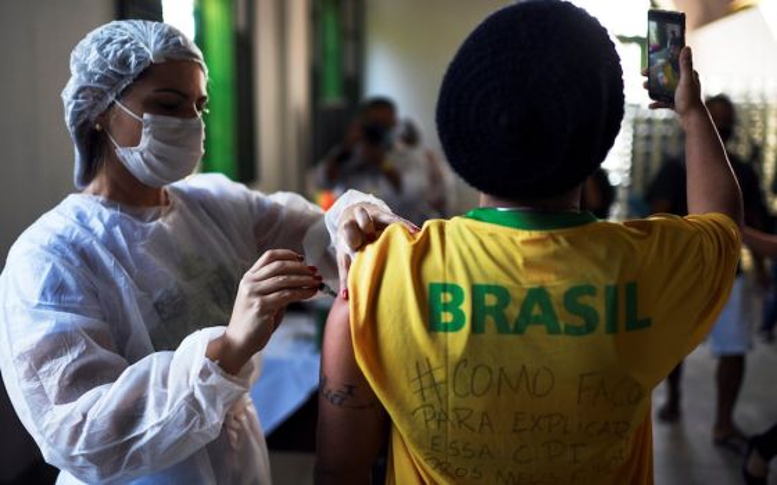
### How far is the smartphone from me, looking through this camera, in meters?
1.56 m

### What's the 3D distance the black phone case @ (663, 20) to the green collar on jersey @ (530, 218), in meters?
0.42 m

### Verify: the white hair net has smaller depth from the camera than the green collar on jersey. Return a boolean.
False

### Guess how far the white face mask is from the lens. Answer in meters.
1.78 m

### distance from camera to the black phone case, in meters?
1.57 m

### how far away is point (482, 270) from the camera in this shot
Answer in meters.
1.35 m

### How much distance separates the camera from point (683, 239), in meters?
1.40 m

### How far is the white face mask @ (163, 148) located from the smartphone @ (665, 53), in meters?
0.80 m

